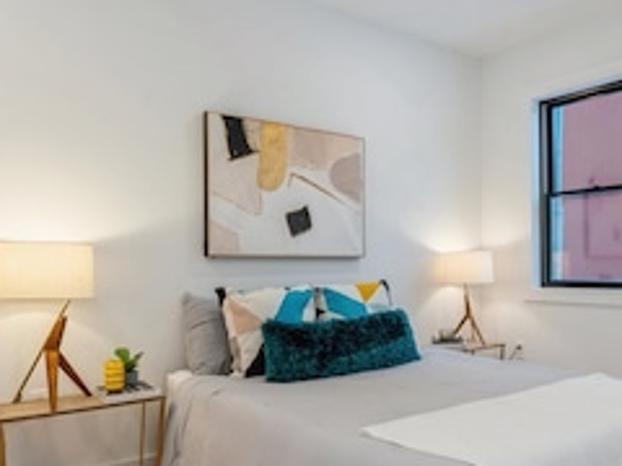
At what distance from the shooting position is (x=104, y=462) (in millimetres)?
2969

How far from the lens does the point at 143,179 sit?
3.17m

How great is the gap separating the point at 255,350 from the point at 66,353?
2.78 ft

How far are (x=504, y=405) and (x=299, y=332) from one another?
104cm

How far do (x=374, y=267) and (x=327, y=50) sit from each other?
4.45 feet

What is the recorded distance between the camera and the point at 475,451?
1531 mm

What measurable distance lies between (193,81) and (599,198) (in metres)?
2.56

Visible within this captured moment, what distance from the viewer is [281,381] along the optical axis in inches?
104

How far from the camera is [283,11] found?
3.64 m

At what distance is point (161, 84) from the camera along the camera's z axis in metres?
3.26

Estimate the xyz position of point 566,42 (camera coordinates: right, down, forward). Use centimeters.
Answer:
(173, -124, 385)

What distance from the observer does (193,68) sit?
3.35 meters

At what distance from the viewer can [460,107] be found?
173 inches

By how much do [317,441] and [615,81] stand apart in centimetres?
304

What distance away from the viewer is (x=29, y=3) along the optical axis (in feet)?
9.89

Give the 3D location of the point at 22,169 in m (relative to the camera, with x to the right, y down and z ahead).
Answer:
(-1.18, -0.24, 2.92)

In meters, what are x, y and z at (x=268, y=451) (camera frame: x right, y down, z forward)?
(-0.12, 0.76, 2.03)
